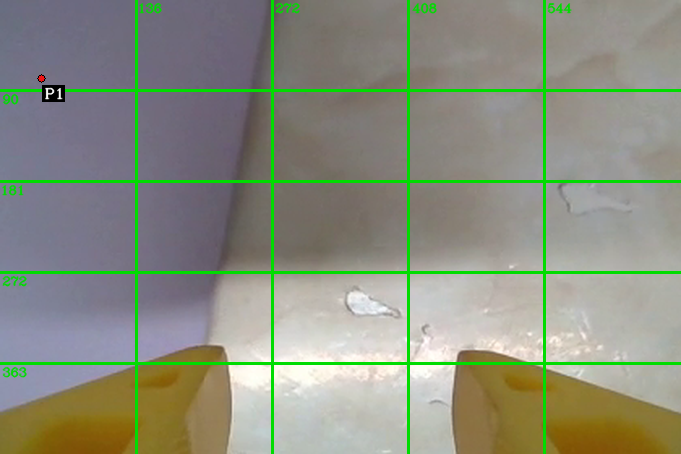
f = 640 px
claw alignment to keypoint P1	6 centimeters to the left and 3 centimeters up.
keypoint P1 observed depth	13 centimeters.
